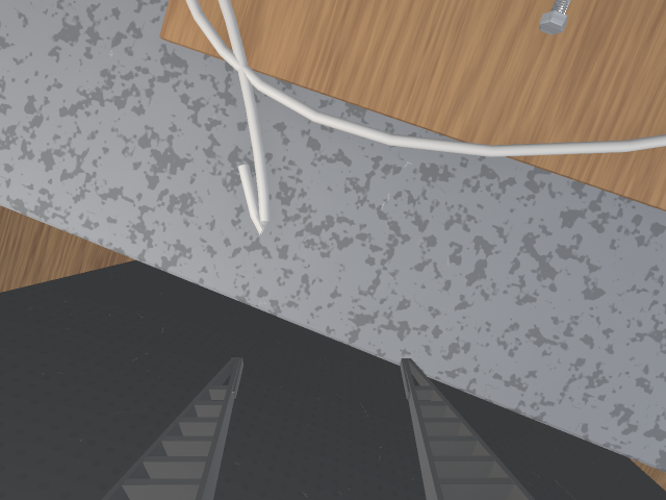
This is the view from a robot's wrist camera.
**which closer to fingertip, the spot at pixel (307, 432) or the bolt at pixel (555, 18)**
bolt at pixel (555, 18)

**Compute the distance along the gripper's forward axis from the finger tips to the spot at pixel (306, 23). Measure in m. A rough figure will do. Just the number.**
0.09

**fingertips—the spot at pixel (574, 251) distance in m? A rough figure will do. Just the number.**
0.13

**Determine whether the gripper is lined up with the spot at pixel (306, 23) to a tolerance of 0.05 m. Answer yes or no.**
No

